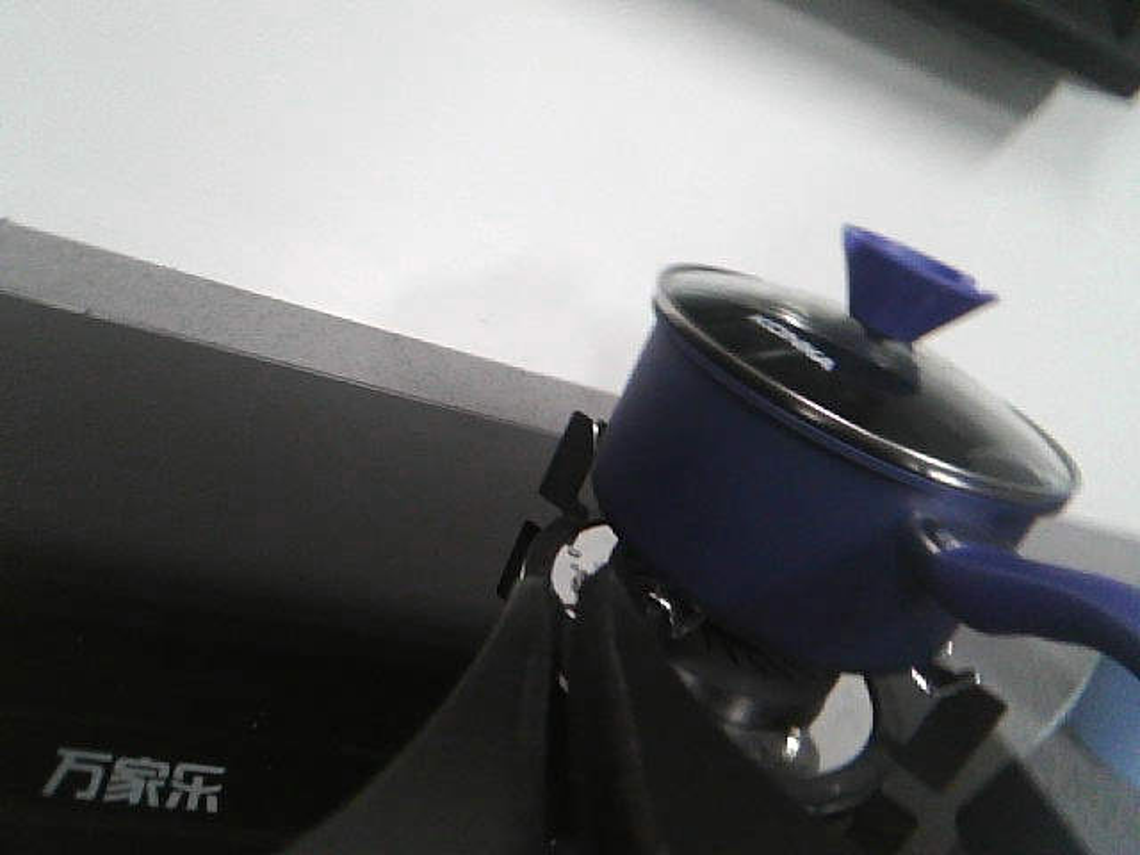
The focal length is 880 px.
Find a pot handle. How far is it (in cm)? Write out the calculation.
Pixel: (1000, 592)
Opposite edges: (1025, 632), (1045, 564)
Span in pixels = √((1045 − 1025)² + (632 − 564)²) = 71 px
Real span ≈ 1.9 cm
Depth = focal length × real span / span in pixels = 880 × 1.9 / 71 = 23.5 cm
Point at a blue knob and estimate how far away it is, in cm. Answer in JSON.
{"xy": [903, 293], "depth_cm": 30.3}
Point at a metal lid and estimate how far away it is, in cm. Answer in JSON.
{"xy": [880, 392], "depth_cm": 29.0}
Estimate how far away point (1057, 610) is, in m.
0.224
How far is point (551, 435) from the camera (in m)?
0.526
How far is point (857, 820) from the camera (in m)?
0.327
